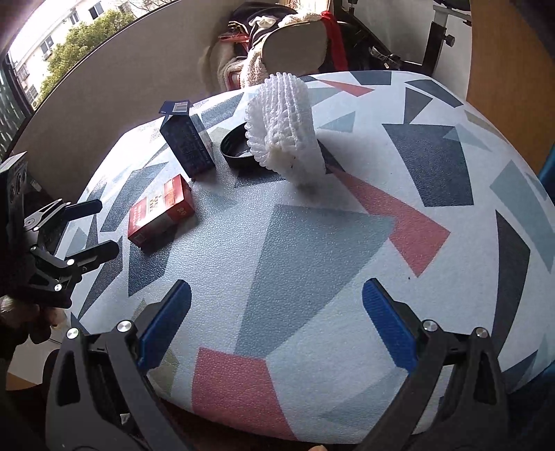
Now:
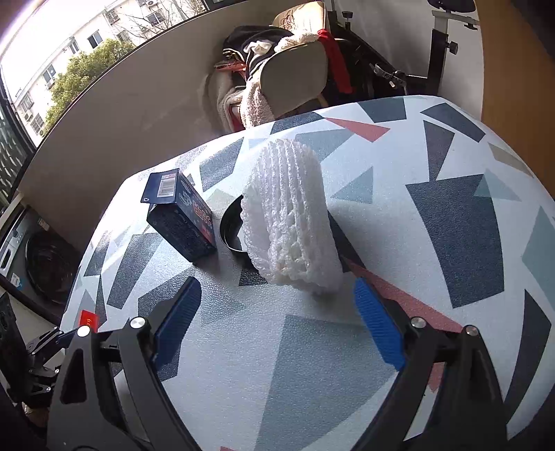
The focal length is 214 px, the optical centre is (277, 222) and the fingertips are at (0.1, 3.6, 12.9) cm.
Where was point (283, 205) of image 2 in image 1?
[279, 107]
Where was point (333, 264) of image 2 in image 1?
[319, 156]
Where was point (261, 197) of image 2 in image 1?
[262, 105]
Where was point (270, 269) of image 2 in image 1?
[265, 148]
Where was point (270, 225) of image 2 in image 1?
[268, 120]
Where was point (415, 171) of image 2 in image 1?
[392, 117]
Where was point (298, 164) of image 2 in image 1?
[292, 86]
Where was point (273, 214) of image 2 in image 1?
[271, 113]
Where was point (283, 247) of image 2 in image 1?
[278, 130]
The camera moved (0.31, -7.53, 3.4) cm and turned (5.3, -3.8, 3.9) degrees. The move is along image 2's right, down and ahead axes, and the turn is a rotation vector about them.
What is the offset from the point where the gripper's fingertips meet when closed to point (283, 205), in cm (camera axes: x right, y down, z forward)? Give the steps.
Match in image 1: (279, 107)
Lens distortion: too large to triangulate
Depth by eye ≈ 14.6 cm
Right of the camera = (x − centre x) × depth ÷ focal length = (283 − 277) × 14.6 ÷ 214 = 0.4 cm
Down from the camera = (y − centre y) × depth ÷ focal length = (205 − 222) × 14.6 ÷ 214 = -1.2 cm
From the fingertips = (right, down, depth) − fingertips = (0.4, -1.2, 14.6) − (0.1, 3.6, 12.9) = (0.3, -4.8, 1.7) cm
Would closing now pinch that exact spot? no
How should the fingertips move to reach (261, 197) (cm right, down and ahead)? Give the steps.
Match in image 1: (262, 105)
Lens distortion: too large to triangulate
Depth by eye ≈ 15.8 cm
Right of the camera = (x − centre x) × depth ÷ focal length = (261 − 277) × 15.8 ÷ 214 = -1.2 cm
Down from the camera = (y − centre y) × depth ÷ focal length = (197 − 222) × 15.8 ÷ 214 = -1.8 cm
From the fingertips = (right, down, depth) − fingertips = (-1.2, -1.8, 15.8) − (0.1, 3.6, 12.9) = (-1.3, -5.4, 2.9) cm
Would closing now pinch that exact spot? no
